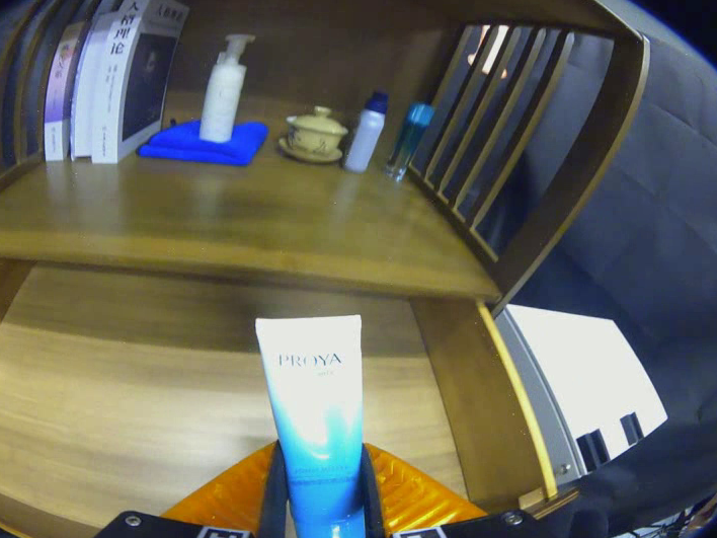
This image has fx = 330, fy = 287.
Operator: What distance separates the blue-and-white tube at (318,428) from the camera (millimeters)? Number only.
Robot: 105
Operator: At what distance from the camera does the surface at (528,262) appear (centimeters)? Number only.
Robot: 27.6
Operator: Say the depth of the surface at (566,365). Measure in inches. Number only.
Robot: 19.4
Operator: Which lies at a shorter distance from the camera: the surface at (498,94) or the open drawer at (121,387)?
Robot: open drawer at (121,387)
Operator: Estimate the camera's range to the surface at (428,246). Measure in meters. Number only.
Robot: 0.325
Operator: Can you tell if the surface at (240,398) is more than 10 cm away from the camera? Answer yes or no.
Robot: yes
